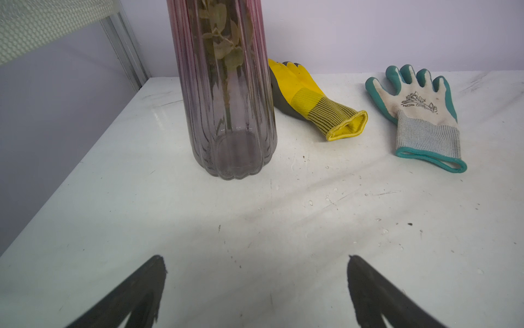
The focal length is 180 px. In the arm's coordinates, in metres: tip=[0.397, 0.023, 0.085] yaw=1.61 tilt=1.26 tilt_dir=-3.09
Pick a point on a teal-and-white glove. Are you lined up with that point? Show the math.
Teal-and-white glove: pixel (420, 116)
Going straight down, the gripper lands at: (262, 298)
Error right in the picture ≈ 0.225 m
Error up in the picture ≈ 0.188 m
Picture right, in the arm's axes = (cos(yaw), sin(yaw)) = (cos(1.61), sin(1.61)) = (-0.039, 0.999)
Picture up, in the arm's axes = (-sin(yaw), cos(yaw)) = (-0.999, -0.039)
Move = error right × picture right + error up × picture up = 0.225 × (-0.039, 0.999) + 0.188 × (-0.999, -0.039) = (-0.197, 0.217) m
Target = tip + move = (0.397, 0.023) + (-0.197, 0.217) = (0.200, 0.240) m
Length of the move = √((-0.197)² + 0.217²) = 0.293 m
Lined up (within 0.02 m)? 0.293 ≥ 0.02, so no
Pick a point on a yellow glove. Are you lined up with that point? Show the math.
Yellow glove: pixel (318, 102)
Going straight down, the gripper lands at: (262, 298)
Error right in the picture ≈ 0.083 m
Error up in the picture ≈ 0.202 m
Picture right, in the arm's axes = (cos(yaw), sin(yaw)) = (cos(1.61), sin(1.61)) = (-0.039, 0.999)
Picture up, in the arm's axes = (-sin(yaw), cos(yaw)) = (-0.999, -0.039)
Move = error right × picture right + error up × picture up = 0.083 × (-0.039, 0.999) + 0.202 × (-0.999, -0.039) = (-0.205, 0.075) m
Target = tip + move = (0.397, 0.023) + (-0.205, 0.075) = (0.192, 0.098) m
Length of the move = √((-0.205)² + 0.075²) = 0.218 m
Lined up (within 0.02 m)? 0.218 ≥ 0.02, so no
